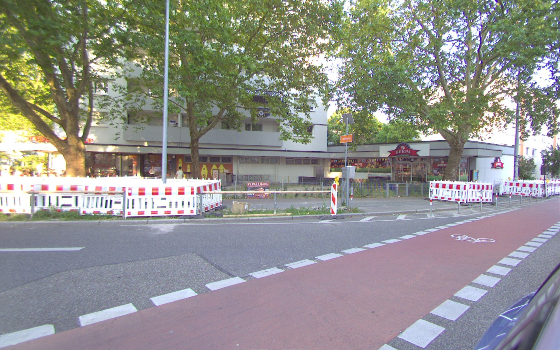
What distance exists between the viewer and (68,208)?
29.7ft

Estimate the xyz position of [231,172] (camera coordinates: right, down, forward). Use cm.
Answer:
(-454, 11, 2916)

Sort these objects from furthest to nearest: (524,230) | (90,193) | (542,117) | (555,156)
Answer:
(555,156)
(542,117)
(90,193)
(524,230)

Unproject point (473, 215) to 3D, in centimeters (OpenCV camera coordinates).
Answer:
(732, 158, 1075)

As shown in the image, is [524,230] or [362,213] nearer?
[524,230]

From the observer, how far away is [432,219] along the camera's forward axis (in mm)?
9814

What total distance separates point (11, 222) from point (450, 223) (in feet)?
41.7

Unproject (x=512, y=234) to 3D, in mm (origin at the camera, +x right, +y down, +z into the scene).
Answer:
(5934, 1506, 7276)

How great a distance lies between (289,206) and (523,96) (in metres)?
23.7

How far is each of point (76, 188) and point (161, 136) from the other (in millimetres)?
18842

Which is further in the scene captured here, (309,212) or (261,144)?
(261,144)

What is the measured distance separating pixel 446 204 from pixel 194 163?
687 inches

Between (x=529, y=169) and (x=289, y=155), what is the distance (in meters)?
37.4

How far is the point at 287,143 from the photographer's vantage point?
1224 inches

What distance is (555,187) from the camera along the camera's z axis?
22.7 meters

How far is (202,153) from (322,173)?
12.9 metres

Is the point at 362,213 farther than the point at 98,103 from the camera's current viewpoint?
No

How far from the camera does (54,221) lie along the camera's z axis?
817 cm

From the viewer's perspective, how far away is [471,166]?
84.0ft

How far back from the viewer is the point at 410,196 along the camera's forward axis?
17950 mm

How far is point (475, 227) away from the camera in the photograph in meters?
8.21

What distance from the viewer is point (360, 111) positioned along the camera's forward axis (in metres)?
22.9

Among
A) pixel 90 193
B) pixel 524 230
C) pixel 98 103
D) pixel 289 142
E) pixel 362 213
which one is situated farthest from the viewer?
pixel 289 142
